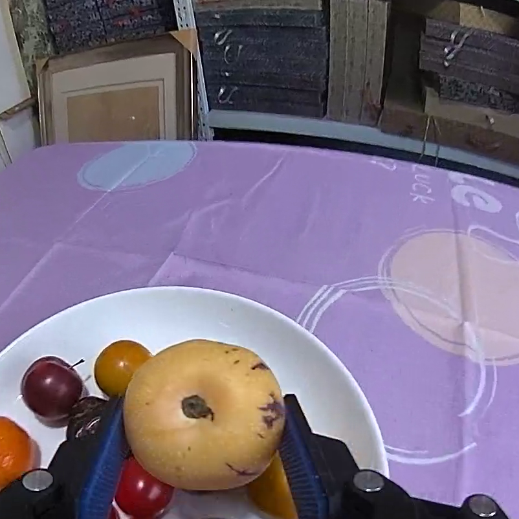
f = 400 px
1. will need to grip the pale yellow fruit at (202, 405), how wide is it
(Unit: m) Round it. Format: JSON
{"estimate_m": 0.04}
2. Which is at a greater distance from the camera, the pale yellow fruit at (202, 405) or the red fruit at (141, 496)? Format: JSON
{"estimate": "red fruit"}
